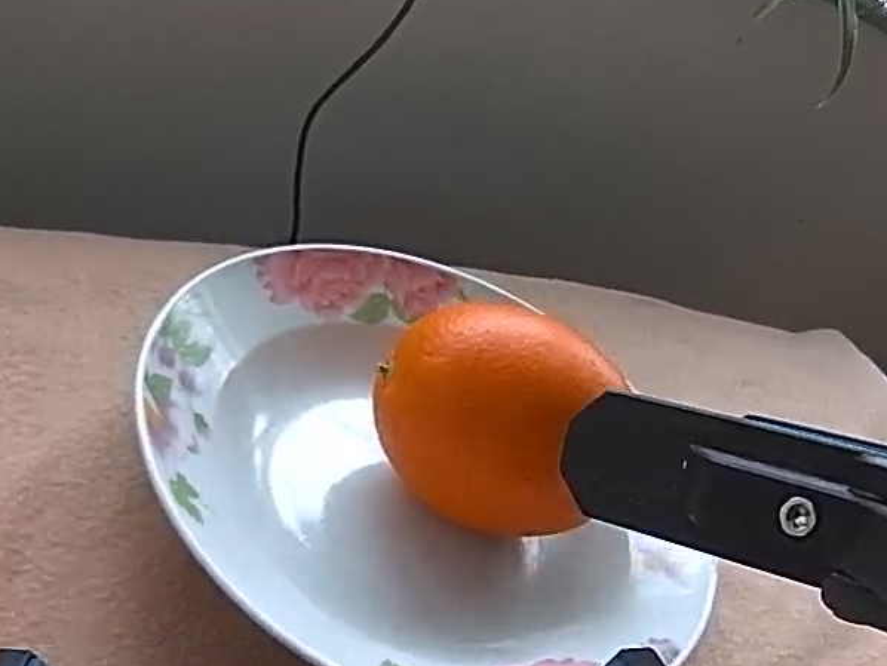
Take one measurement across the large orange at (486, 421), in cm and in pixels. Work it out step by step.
True span ≈ 6.0 cm
Edges: (455, 521), (523, 309)
Span in pixels = √((523 − 455)² + (521 − 309)²) = 223 px
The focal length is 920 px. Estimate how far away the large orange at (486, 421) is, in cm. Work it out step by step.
Depth = focal length × true span ÷ span in pixels = 920 × 6.0 ÷ 223 = 24.8 cm
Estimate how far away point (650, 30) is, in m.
0.478
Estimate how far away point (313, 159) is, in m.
0.486
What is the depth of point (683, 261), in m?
0.620
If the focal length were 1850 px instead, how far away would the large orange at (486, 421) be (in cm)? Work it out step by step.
Depth = focal length × true span ÷ span in pixels = 1850 × 6.0 ÷ 223 = 49.8 cm
